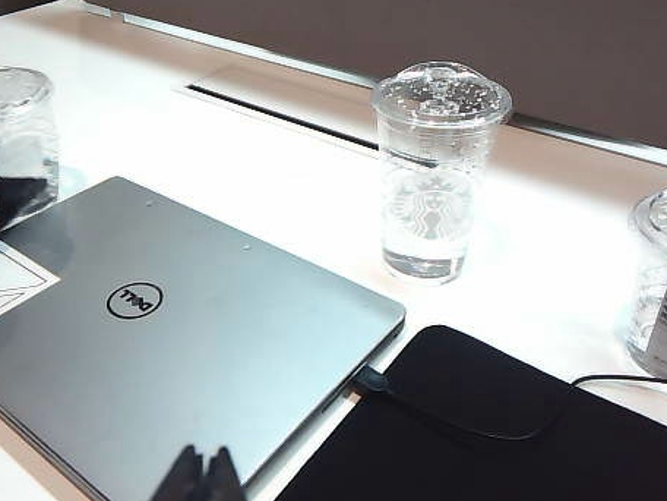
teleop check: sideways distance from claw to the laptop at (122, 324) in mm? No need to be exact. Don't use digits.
left by one hundred three millimetres

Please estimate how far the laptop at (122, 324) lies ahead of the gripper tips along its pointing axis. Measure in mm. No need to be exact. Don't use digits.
two hundred ninety-seven millimetres

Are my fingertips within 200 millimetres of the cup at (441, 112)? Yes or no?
no

